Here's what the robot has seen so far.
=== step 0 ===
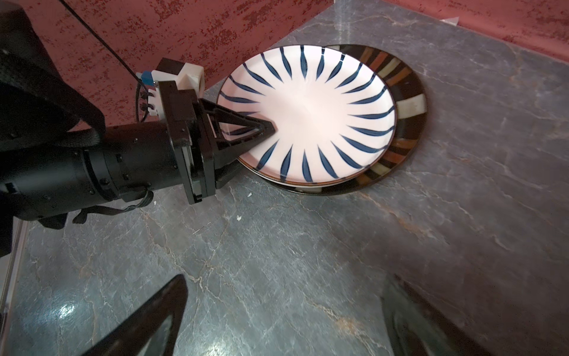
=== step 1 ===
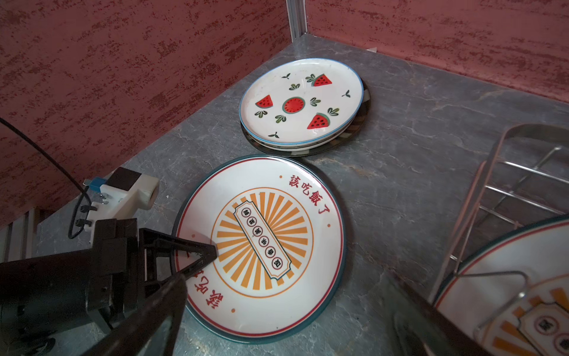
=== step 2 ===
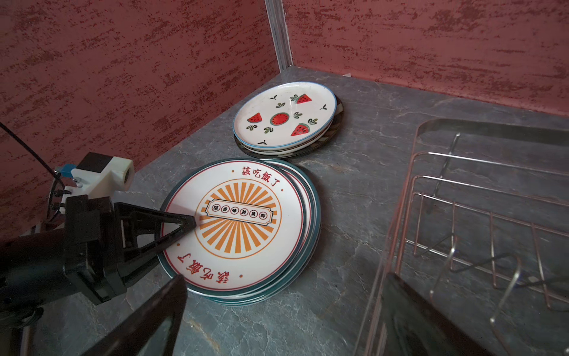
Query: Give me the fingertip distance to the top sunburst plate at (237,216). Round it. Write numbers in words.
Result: eighteen centimetres
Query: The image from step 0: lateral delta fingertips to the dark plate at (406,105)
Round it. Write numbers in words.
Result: fourteen centimetres right
